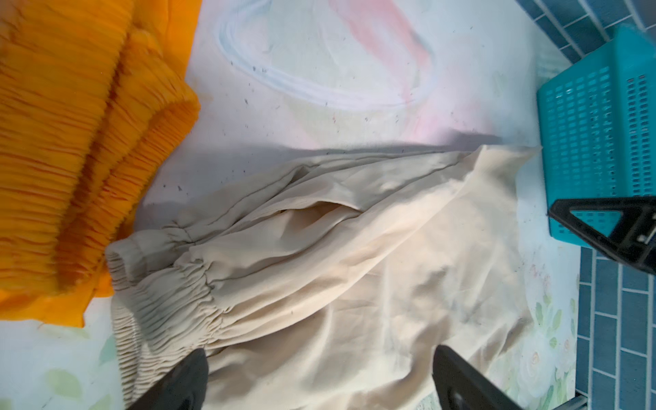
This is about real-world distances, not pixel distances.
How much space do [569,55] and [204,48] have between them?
2.577ft

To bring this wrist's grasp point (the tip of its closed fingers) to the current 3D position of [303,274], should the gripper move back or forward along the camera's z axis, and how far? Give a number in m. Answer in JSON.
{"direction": "forward", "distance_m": 0.069}

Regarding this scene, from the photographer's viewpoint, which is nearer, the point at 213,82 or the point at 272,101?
the point at 213,82

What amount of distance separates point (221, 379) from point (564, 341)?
0.77 m

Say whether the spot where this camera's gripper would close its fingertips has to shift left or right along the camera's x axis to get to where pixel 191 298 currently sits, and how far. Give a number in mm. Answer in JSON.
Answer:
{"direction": "left", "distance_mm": 73}

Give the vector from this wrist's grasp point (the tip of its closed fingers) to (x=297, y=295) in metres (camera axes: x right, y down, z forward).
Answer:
(-0.016, 0.001, 0.078)

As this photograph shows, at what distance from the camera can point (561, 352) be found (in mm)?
531

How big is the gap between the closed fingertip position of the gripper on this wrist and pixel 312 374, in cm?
11.3

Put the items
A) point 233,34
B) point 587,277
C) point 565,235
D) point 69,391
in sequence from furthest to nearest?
point 587,277 → point 565,235 → point 233,34 → point 69,391

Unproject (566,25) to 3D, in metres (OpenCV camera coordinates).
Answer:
(0.509, -0.378, 0.477)

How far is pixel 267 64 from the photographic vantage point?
202mm

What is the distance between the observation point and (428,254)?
28.7cm

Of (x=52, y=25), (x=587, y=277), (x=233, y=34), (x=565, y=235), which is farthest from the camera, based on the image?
(x=587, y=277)

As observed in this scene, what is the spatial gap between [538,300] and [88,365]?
2.260ft

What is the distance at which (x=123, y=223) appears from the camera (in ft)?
0.48

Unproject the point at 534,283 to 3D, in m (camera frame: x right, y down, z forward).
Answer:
(0.432, 0.116, 0.462)

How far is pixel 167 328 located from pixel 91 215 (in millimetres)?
77

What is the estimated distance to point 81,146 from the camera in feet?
0.39

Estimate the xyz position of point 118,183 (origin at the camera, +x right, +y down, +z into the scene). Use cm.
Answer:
(-12.3, -2.2, 14.0)

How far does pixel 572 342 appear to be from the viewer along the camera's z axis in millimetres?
566

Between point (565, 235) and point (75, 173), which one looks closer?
point (75, 173)

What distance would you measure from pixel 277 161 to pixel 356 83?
0.407 ft

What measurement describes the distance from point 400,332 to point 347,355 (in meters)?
0.08

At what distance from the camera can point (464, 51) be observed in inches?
13.38

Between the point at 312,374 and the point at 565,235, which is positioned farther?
the point at 565,235

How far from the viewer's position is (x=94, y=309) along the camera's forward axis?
0.15 m

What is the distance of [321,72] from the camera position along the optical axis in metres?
0.23
